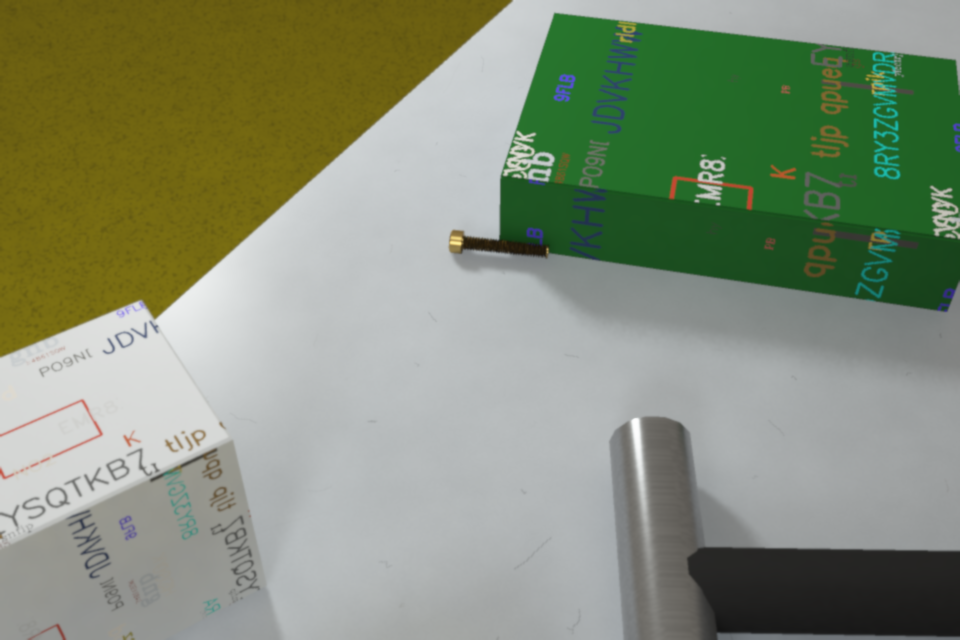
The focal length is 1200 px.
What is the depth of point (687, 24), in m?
0.594
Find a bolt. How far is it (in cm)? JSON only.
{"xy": [494, 245], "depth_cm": 47.1}
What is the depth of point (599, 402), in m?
0.422
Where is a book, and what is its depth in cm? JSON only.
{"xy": [741, 160], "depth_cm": 46.1}
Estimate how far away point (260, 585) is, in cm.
36.7
